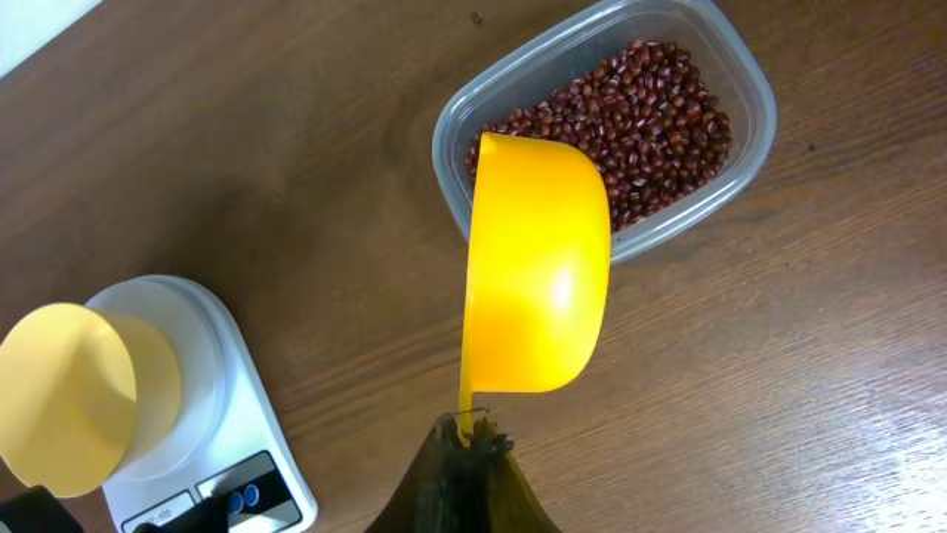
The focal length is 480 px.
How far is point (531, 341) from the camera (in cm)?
9.8
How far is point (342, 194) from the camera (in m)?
0.356
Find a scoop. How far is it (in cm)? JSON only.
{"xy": [540, 224], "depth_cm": 9.7}
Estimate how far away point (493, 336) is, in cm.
9.8
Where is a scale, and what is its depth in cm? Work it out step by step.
Position in the image: (222, 458)
Opposite edges: (190, 282), (210, 496)
Size in the image = sqrt((210 - 190)**2 + (496 - 282)**2) = 215 px
True size ~ 15.5 cm
Distance = focal length * true size / size in the image = 480 * 15.5 / 215 = 34.6 cm
